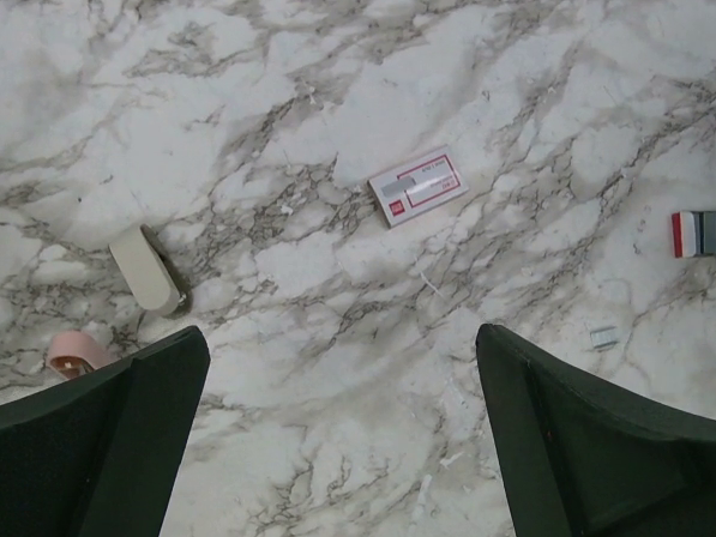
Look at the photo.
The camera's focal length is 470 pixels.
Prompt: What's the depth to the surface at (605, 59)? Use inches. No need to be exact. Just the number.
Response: 15

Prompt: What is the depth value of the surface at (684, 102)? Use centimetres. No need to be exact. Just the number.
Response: 40

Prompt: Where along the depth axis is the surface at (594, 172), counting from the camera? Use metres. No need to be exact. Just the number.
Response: 0.38

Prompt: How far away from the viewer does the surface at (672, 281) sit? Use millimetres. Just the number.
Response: 384

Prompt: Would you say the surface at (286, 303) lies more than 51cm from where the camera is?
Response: No

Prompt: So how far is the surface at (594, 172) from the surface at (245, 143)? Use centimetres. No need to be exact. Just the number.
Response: 28

